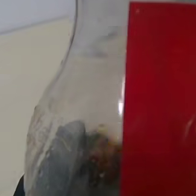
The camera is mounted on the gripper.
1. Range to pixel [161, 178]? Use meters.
0.075
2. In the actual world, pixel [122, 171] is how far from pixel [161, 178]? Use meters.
0.013
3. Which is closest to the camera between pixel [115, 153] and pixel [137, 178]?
pixel [137, 178]
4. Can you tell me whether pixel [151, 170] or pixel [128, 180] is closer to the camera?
pixel [128, 180]
